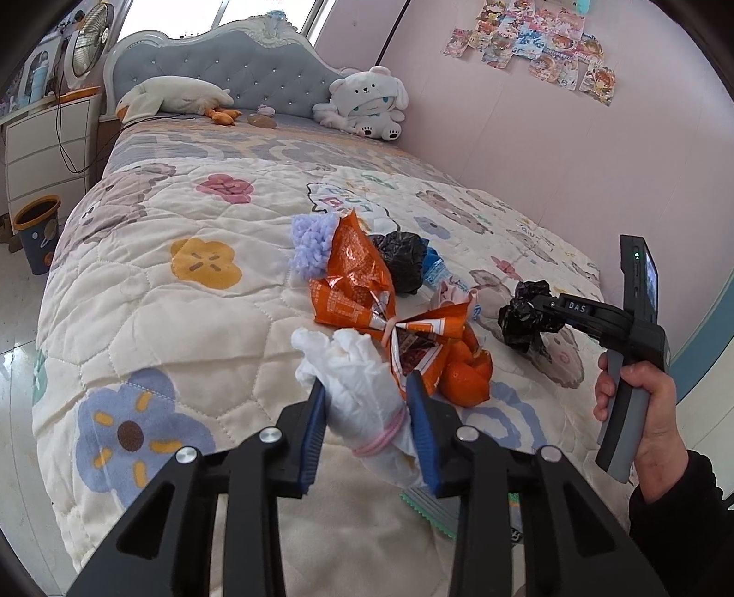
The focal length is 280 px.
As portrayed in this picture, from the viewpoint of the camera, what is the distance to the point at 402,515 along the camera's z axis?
112mm

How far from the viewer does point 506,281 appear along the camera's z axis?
460 mm

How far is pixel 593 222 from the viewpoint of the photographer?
3.872ft

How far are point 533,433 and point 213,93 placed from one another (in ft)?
5.68

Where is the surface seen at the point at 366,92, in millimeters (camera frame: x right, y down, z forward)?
(-5, -1453, 1620)

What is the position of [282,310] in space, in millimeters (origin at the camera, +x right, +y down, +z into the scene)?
(-62, 8, 202)

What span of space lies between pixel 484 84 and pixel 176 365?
213.0cm

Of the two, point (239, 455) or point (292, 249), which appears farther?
point (292, 249)

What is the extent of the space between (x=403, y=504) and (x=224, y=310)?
16.2 centimetres

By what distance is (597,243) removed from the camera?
1189 millimetres

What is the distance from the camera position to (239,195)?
1.098 ft

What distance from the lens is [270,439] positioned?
2.80 inches

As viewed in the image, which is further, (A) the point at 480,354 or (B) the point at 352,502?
(A) the point at 480,354

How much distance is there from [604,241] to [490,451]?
173.4 cm

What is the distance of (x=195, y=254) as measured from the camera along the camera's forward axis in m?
0.21

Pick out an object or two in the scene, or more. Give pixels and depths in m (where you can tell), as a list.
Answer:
- pink hair tie (383, 438)
- crumpled white tissue wad (358, 380): 0.105 m
- orange snack wrapper (353, 274): 0.214 m

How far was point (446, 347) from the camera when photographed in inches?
8.26

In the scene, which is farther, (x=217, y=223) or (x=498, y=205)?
(x=498, y=205)
